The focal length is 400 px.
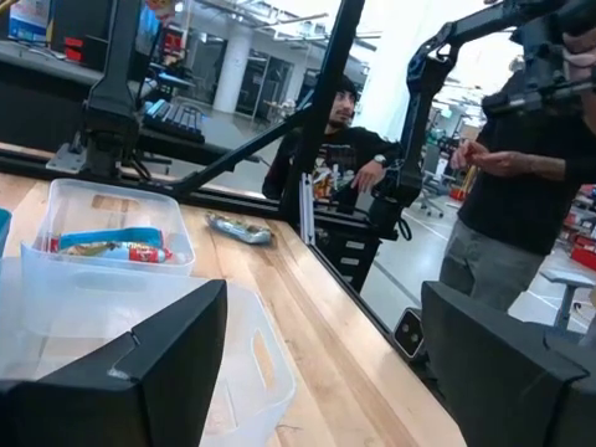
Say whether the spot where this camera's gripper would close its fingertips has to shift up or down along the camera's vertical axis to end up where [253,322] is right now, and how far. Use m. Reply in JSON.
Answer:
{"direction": "down", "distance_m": 0.073}

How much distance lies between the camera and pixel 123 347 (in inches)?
2.59

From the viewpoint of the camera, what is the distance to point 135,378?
56 mm

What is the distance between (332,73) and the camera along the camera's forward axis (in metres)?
0.769

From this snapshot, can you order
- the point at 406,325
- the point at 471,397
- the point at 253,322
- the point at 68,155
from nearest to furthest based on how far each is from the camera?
1. the point at 471,397
2. the point at 253,322
3. the point at 406,325
4. the point at 68,155

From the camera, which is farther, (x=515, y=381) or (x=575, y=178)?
(x=575, y=178)

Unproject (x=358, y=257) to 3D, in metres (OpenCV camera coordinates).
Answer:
(0.148, 0.085, 0.999)

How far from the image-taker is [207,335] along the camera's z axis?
85mm

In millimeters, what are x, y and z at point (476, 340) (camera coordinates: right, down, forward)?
(35, 23, 80)

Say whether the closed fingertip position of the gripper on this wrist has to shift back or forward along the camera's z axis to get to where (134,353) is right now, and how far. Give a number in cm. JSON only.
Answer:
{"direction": "back", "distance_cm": 4.6}

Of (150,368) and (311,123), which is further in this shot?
(311,123)

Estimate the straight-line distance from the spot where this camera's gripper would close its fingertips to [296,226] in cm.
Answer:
76.3

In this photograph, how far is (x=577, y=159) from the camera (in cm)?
93.0

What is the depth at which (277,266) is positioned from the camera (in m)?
0.633

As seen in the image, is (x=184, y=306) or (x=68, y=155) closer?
(x=184, y=306)

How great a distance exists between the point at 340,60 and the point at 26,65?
53.55 inches

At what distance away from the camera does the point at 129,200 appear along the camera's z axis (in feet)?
1.824

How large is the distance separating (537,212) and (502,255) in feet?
0.435

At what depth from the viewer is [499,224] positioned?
1.035 metres

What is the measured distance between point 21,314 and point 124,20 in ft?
1.588

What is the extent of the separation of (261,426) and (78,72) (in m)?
1.717

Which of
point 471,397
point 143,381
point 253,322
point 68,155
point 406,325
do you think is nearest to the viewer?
point 143,381

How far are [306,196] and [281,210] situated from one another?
0.080m

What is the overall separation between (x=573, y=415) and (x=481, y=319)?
0.081 feet

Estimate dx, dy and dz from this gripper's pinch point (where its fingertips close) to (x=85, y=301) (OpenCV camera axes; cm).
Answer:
(-19.0, 4.7, 22.9)

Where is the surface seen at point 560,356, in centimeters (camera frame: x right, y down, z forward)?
(4.3, 2.2, 6.6)

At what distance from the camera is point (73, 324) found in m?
0.341
